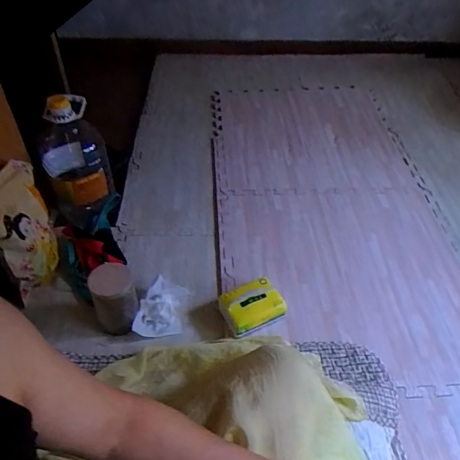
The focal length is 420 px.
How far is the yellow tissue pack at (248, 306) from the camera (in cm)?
87.1
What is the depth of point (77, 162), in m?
0.954
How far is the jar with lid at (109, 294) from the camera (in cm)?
83.7
